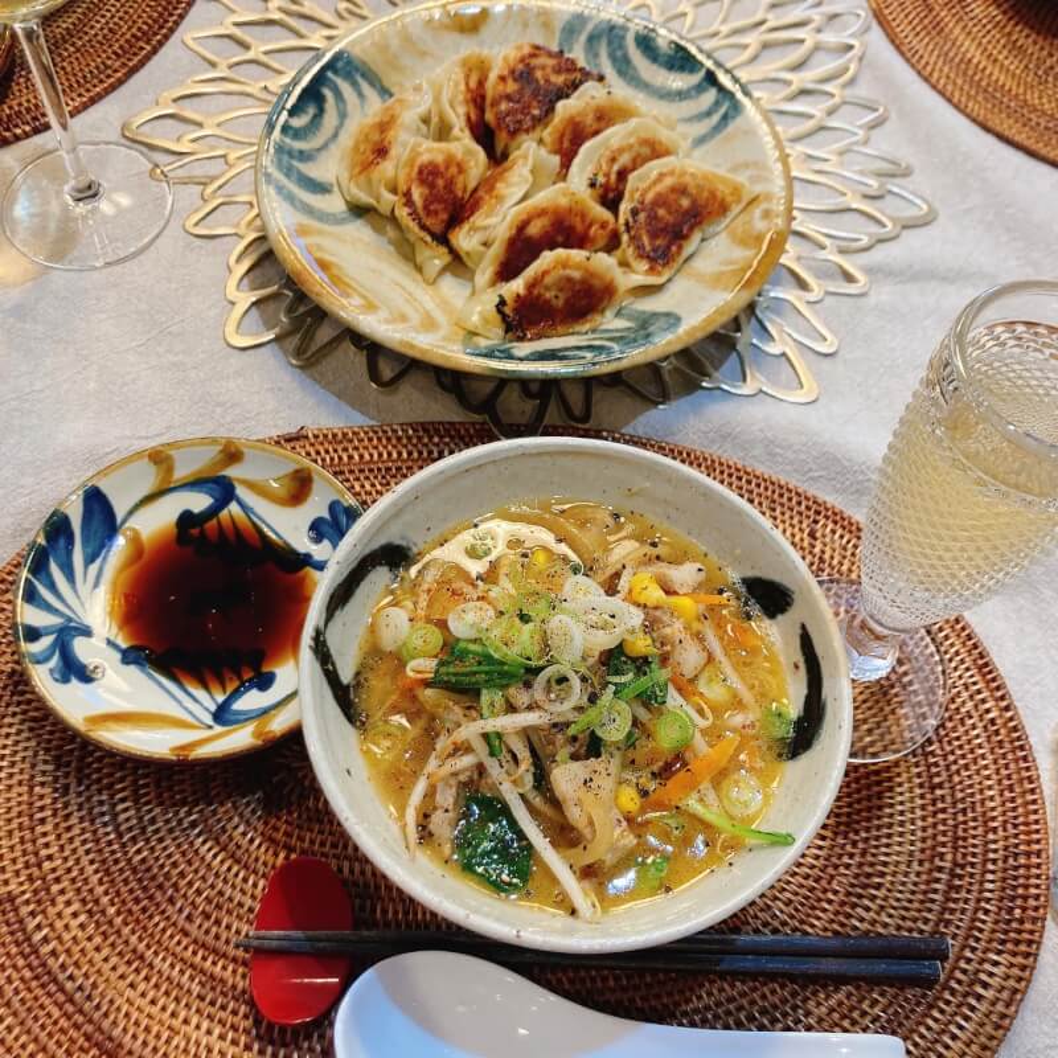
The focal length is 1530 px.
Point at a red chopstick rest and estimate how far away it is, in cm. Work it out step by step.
Location: (300, 972)
Endpoints: (290, 1024), (310, 856)
Span in the image = sqrt((310 - 290)^2 + (1024 - 856)^2) = 169 px
Real span: about 5.1 cm
Depth = focal length * real span / span in the image = 1530 * 5.1 / 169 = 46.2 cm
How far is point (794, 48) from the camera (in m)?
0.745
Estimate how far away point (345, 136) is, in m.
0.646
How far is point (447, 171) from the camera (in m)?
0.636
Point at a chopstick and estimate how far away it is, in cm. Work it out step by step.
Location: (664, 956)
Endpoints: (241, 940), (944, 956)
Span in the image = sqrt((944 - 241)^2 + (956 - 940)^2) = 703 px
Real span: about 21.5 cm
Depth = focal length * real span / span in the image = 1530 * 21.5 / 703 = 46.8 cm
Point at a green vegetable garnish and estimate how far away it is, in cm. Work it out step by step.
Location: (733, 825)
Endpoints: (680, 806), (791, 844)
Span in the image = sqrt((791 - 680)^2 + (844 - 806)^2) = 117 px
Real span: about 3.5 cm
Depth = focal length * real span / span in the image = 1530 * 3.5 / 117 = 45.8 cm
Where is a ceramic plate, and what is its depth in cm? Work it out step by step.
Location: (134, 552)
Endpoints: (70, 726), (292, 454)
Span in the image = sqrt((292 - 70)^2 + (726 - 454)^2) = 351 px
Real span: about 12.2 cm
Depth = focal length * real span / span in the image = 1530 * 12.2 / 351 = 53.2 cm
